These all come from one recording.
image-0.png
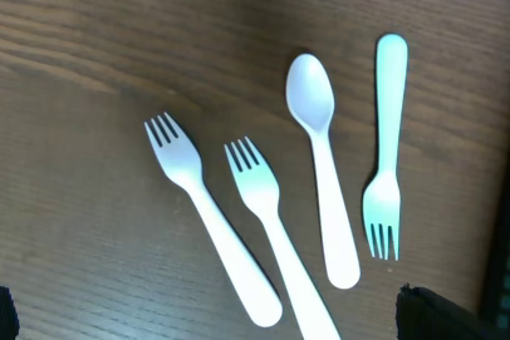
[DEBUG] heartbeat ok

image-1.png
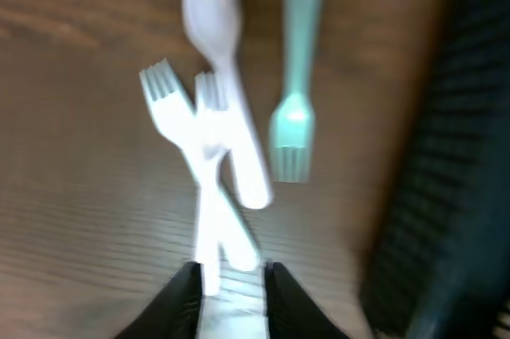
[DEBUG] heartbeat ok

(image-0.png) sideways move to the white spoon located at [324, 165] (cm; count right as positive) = 8.6
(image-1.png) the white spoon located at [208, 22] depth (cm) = 19.8
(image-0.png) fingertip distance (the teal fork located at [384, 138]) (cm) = 23.6
